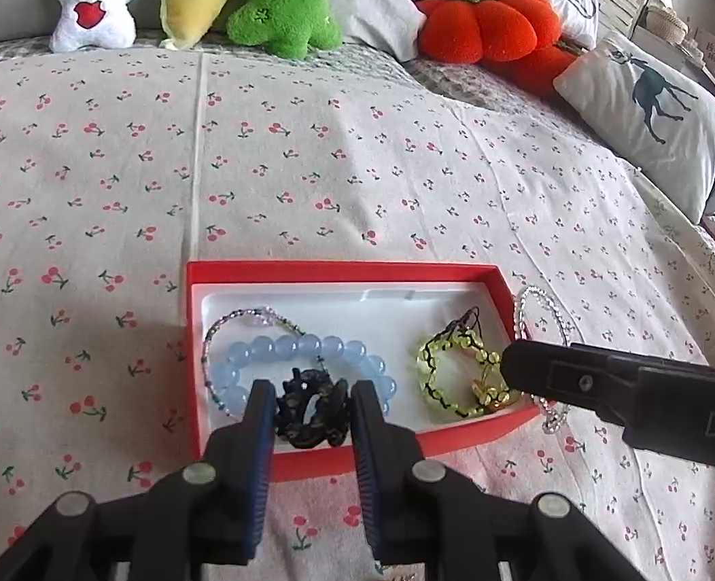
Question: Could you estimate how far the spot at pixel (511, 22) is from the camera?
Answer: About 0.627m

Question: How far is the red box at (329, 272) from me, looking through this camera?
Answer: About 0.209m

Question: Quick check: how far is the red box at (329, 272) from the black scrunchie at (311, 414)?
Answer: About 0.102m

Question: Check whether the distance from the camera to the spot at pixel (528, 270) is below 0.17m.
Answer: No

Question: Range to the black scrunchie at (311, 414)?
Answer: About 0.117m

